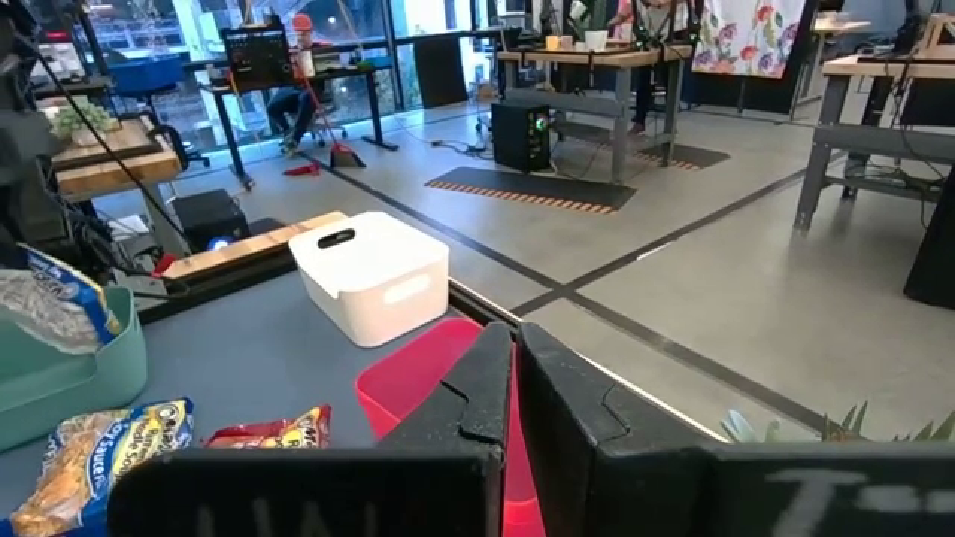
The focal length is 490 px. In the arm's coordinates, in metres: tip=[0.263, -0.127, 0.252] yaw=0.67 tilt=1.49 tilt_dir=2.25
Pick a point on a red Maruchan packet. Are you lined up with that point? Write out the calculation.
Red Maruchan packet: pixel (287, 433)
Going straight down, the gripper lands: below the image
Error right in the image ≈ -0.183 m
Error up in the image ≈ 0.210 m
Image right, in the arm's axes = (cos(yaw), sin(yaw)) = (cos(0.67), sin(0.67)) = (0.784, 0.621)
Image up, in the arm's axes = (-sin(yaw), cos(yaw)) = (-0.621, 0.784)
Move = error right * image right + error up * image up = -0.183 * (0.784, 0.621) + 0.210 * (-0.621, 0.784) = (-0.274, 0.051) m
Goal = tip + move = (0.263, -0.127) + (-0.274, 0.051) = (-0.011, -0.076) m
Length of the move = sqrt((-0.274)^2 + 0.051^2) = 0.279 m
Lined up (within 0.02 m)? 0.279 >= 0.02, so no
